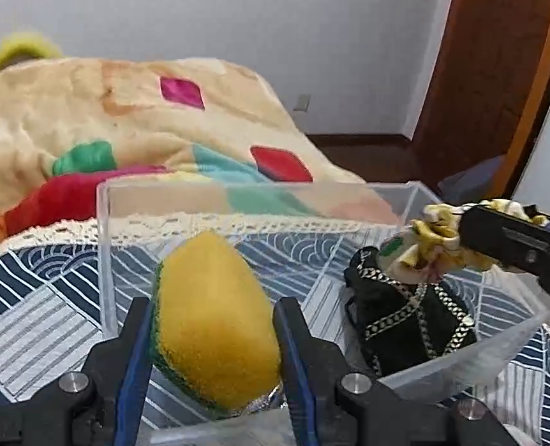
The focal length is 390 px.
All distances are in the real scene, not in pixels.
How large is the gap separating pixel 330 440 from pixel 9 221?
0.463 metres

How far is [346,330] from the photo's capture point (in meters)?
0.265

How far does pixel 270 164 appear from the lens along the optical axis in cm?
61.3

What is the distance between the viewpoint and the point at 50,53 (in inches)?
45.39

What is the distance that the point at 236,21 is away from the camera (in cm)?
147.8

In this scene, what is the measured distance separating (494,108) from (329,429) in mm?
2175

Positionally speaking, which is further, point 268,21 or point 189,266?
point 268,21

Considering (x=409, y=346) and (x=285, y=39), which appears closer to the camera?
(x=409, y=346)

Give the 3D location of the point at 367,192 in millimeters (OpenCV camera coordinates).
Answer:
(75, -24, 310)

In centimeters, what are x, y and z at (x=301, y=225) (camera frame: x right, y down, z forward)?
(2.0, 0.2, 30.3)

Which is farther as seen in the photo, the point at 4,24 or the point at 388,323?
the point at 4,24

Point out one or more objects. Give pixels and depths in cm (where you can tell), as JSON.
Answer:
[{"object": "clear plastic bin", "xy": [114, 245]}, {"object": "blue-and-white patterned cloth", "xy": [12, 340], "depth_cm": 18.7}]

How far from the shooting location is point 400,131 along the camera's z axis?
95.48 inches

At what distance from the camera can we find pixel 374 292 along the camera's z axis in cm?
23.8

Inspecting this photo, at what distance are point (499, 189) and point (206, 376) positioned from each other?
4.749 ft

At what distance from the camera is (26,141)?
50.9 centimetres

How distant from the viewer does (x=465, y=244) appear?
156 millimetres
